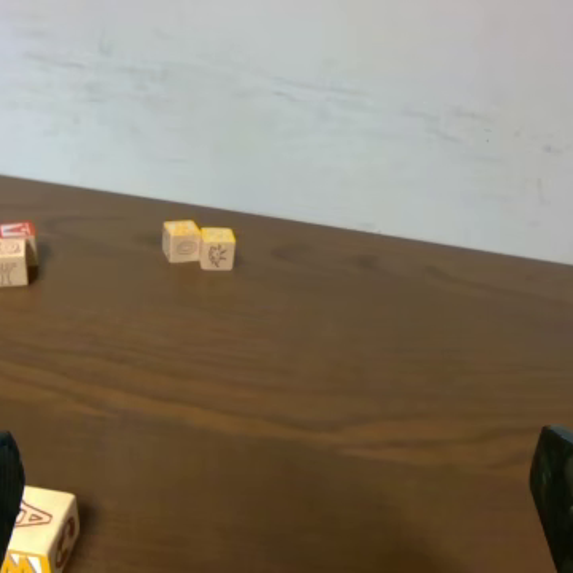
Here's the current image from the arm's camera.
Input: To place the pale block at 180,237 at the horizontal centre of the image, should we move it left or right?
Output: right
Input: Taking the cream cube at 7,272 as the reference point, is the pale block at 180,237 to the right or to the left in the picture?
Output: right
